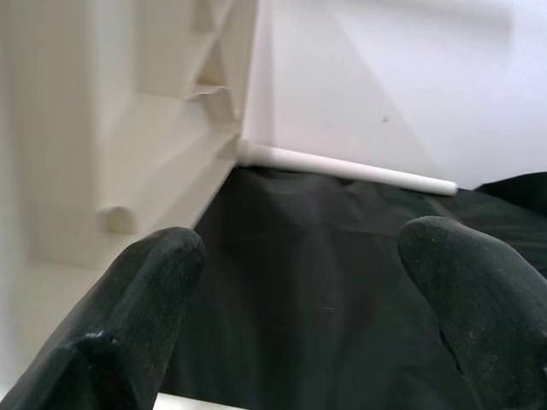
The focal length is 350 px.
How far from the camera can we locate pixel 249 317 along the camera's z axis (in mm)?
212

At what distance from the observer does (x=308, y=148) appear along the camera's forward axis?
63.7 cm

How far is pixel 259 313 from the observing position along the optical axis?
0.22 m

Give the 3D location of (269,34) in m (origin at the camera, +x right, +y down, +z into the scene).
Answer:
(-0.002, -0.280, 0.575)

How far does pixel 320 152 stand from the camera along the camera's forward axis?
2.091 feet

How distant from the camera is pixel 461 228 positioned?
83 millimetres

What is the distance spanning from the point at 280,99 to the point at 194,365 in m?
0.52

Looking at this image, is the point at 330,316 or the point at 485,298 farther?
the point at 330,316

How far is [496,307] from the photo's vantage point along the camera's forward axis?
0.06m

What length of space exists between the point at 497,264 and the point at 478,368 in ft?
0.07

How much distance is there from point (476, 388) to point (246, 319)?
0.520ft

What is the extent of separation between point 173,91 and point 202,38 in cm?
5.9

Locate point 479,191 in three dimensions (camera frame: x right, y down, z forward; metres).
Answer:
(0.372, -0.018, 0.610)

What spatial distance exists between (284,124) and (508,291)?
0.59m

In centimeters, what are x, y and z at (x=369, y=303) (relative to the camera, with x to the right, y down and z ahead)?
(6.9, 7.1, 23.8)

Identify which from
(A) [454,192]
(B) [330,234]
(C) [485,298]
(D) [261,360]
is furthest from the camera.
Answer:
(A) [454,192]

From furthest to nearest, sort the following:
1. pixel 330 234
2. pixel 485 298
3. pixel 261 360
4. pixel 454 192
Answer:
pixel 454 192 → pixel 330 234 → pixel 261 360 → pixel 485 298

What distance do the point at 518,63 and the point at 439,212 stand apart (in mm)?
299

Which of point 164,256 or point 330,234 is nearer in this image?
point 164,256

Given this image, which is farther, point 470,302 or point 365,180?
point 365,180

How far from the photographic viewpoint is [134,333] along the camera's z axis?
0.201ft

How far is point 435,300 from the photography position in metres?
0.08

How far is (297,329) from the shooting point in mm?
206
